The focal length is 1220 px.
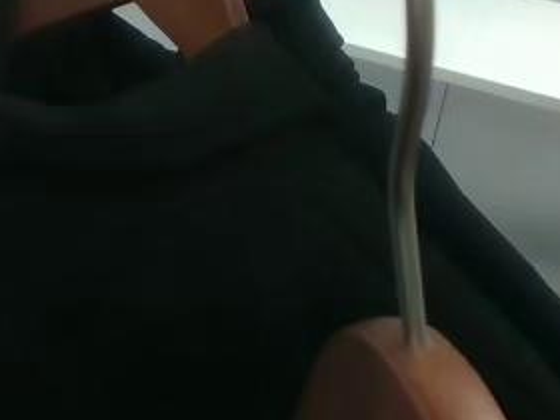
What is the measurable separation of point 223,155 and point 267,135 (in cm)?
1.8

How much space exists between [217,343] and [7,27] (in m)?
0.173

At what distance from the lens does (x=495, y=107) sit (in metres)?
2.375

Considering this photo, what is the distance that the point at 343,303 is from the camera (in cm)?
43.1

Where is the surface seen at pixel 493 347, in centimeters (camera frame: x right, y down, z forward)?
(7.1, 4.6, 41.8)

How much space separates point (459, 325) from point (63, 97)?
19.8cm

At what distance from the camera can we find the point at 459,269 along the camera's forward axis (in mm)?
439

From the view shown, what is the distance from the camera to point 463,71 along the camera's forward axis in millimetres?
1730

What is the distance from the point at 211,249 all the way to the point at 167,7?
0.330 feet

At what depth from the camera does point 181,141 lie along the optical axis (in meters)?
0.438

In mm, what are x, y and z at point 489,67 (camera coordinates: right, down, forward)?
(293, -202, 1769)

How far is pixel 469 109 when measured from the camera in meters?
2.392

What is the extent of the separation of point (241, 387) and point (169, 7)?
149mm

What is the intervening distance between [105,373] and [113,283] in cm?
3.7

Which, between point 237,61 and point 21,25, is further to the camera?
point 21,25

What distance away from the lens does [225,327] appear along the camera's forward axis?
0.445 m

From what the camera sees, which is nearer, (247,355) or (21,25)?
(247,355)

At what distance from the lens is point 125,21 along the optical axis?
0.521 meters

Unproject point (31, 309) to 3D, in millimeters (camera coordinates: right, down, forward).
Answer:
(-99, 40, 482)

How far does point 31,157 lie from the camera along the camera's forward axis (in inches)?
18.35

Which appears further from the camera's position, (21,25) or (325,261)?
(21,25)
